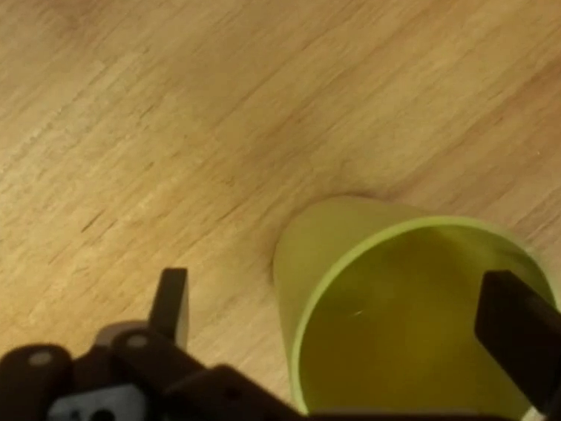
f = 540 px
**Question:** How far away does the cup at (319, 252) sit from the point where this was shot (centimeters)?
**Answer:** 17.3 centimetres

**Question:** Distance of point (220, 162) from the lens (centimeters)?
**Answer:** 21.1 centimetres

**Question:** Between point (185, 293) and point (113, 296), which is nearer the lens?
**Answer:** point (185, 293)

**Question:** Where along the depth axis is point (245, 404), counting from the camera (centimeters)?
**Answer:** 8.8 centimetres

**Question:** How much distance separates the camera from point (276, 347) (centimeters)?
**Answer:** 23.5 centimetres

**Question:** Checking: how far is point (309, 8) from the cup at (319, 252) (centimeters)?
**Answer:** 9.3 centimetres

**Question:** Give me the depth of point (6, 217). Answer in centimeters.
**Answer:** 19.9 centimetres

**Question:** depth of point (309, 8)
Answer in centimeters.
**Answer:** 20.5 centimetres

